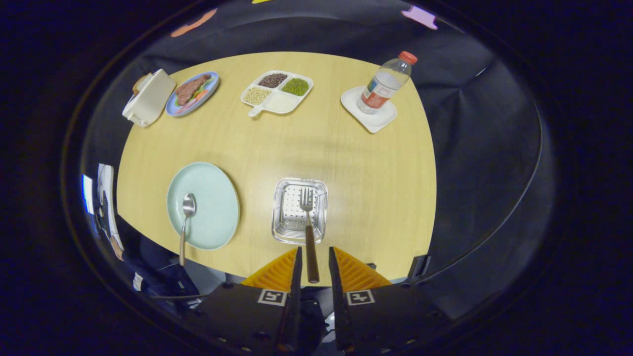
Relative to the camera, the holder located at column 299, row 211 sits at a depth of 300 millimeters.
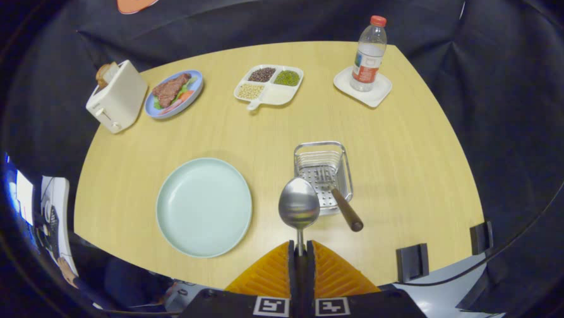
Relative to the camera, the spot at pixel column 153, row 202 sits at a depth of 382 millimeters.
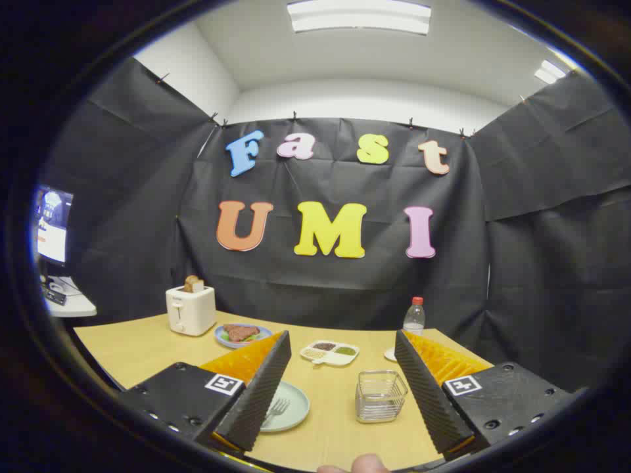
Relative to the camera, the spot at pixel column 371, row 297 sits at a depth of 934 millimeters.
